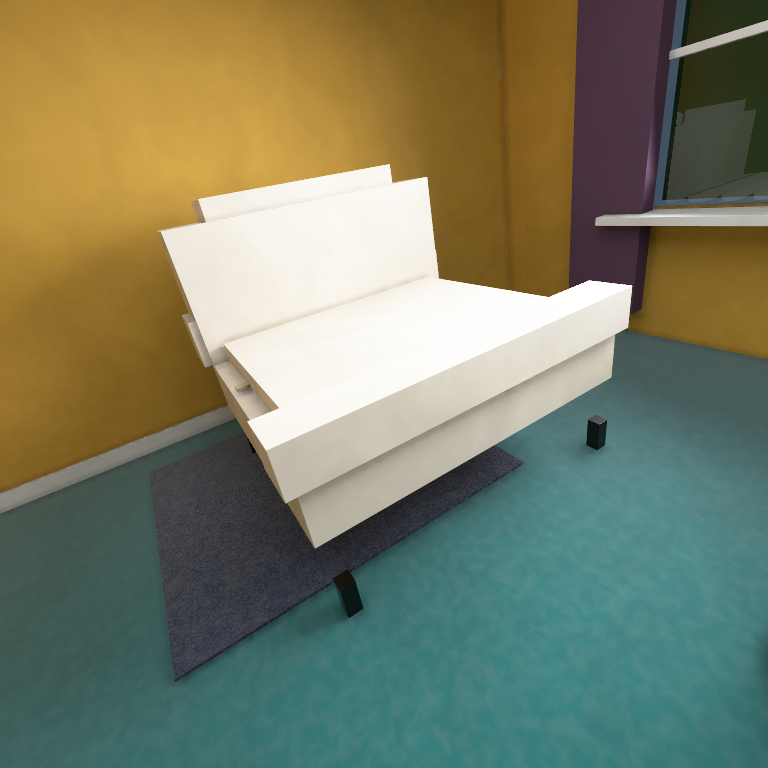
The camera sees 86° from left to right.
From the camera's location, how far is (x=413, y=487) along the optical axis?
1.411 m

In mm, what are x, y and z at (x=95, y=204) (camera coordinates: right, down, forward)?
(-1523, -948, 2178)

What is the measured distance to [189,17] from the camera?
7.019 ft

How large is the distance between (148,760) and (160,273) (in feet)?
7.299

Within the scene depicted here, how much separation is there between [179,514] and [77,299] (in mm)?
1312

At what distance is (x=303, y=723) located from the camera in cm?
117.7

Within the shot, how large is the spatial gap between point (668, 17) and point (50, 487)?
14.090 ft

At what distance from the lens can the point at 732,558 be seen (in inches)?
54.79

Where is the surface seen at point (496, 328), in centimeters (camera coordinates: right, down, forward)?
(40.6, -20.0, 148.7)

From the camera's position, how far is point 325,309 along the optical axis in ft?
7.657

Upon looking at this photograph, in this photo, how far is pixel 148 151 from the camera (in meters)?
2.223

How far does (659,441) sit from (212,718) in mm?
2091

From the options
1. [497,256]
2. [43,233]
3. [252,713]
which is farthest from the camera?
[497,256]

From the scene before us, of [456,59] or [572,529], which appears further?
[456,59]

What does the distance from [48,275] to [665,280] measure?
3677mm

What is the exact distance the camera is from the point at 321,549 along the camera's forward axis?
1705mm

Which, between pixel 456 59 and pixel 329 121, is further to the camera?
pixel 456 59

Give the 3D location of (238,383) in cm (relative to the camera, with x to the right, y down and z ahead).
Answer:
(-65.5, -0.2, 185.7)

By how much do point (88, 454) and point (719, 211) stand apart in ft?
12.775

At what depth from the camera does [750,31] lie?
6.404 feet

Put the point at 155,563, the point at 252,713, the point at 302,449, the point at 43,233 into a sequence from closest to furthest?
1. the point at 302,449
2. the point at 252,713
3. the point at 155,563
4. the point at 43,233

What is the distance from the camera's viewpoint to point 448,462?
1464mm

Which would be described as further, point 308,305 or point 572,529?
point 308,305
